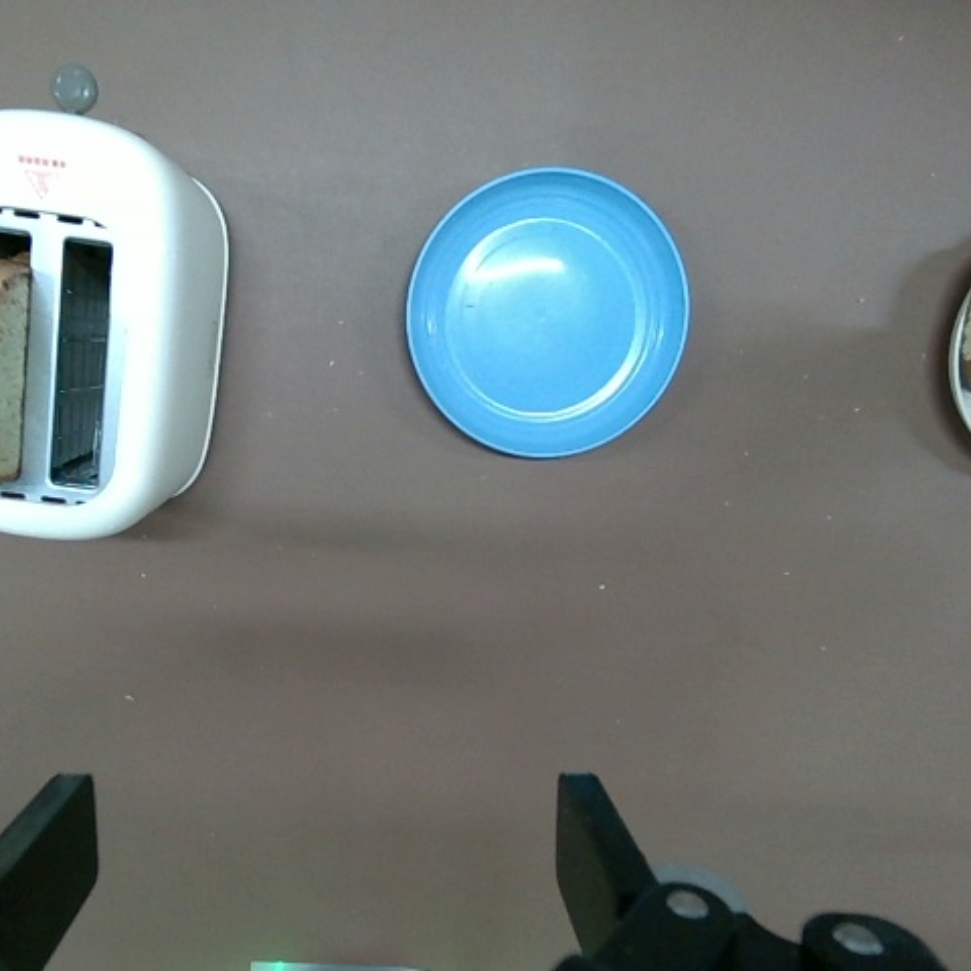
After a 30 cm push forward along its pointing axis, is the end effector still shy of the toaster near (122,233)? no
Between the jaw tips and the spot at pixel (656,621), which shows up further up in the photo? In the photo, the spot at pixel (656,621) appears further up.
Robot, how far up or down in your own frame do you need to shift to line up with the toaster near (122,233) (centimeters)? Go 17.3 cm up.
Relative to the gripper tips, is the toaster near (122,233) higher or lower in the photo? The toaster near (122,233) is higher in the photo.
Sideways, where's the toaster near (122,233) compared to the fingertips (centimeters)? From here, 12.0 cm to the left.
